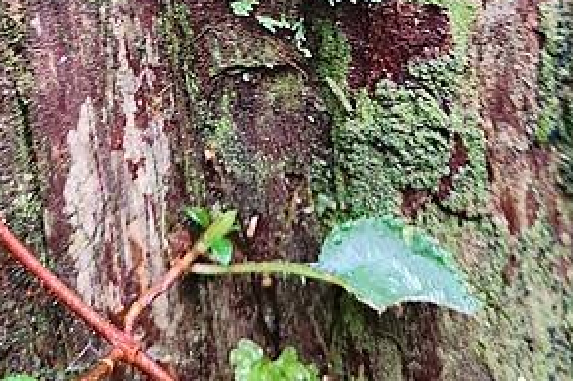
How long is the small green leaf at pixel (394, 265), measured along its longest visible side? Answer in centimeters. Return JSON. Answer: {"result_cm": 3.0}
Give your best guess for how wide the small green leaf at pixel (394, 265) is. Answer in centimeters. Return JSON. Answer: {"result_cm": 1.7}
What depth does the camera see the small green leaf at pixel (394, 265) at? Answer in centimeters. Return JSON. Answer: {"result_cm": 26.3}
